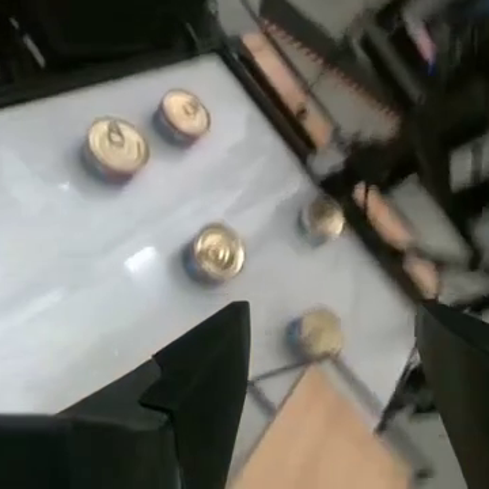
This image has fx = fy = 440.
Prompt: What's the silver-lidded tin at (182,116)'s width? Tell me briefly.
Response: The silver-lidded tin at (182,116): about 0.083 m.

